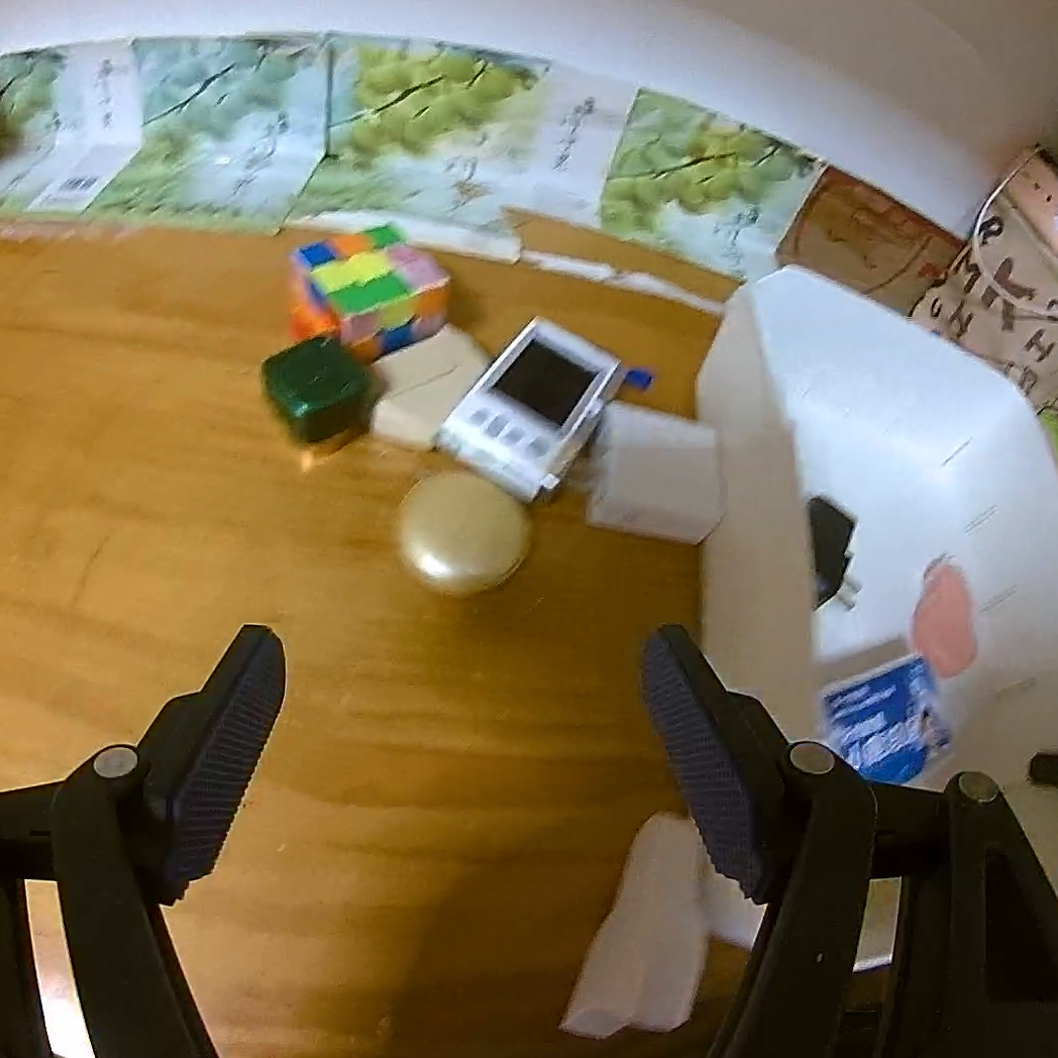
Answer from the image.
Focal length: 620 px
If a scanner moves across this frame left to right, which of the dark green cube near (315,391) or the dark screen gets scanned earlier? -> the dark green cube
With the camera turned upside down around its lens axis, which side of the multicoloured puzzle cube near (371,284) would the folded white tissue be on, right or left? -> left
Which is horizontally closer to the image's left edge, the folded white tissue or the cream flat block near (419,391)? -> the cream flat block
To stretch a string straight from the camera to one object, which needs the shorter string, the cream flat block near (419,391) or the folded white tissue? -> the folded white tissue
If the image were displayed upside down on a monitor, which of the round gold compact or the folded white tissue would a viewer see further down the screen? -> the round gold compact
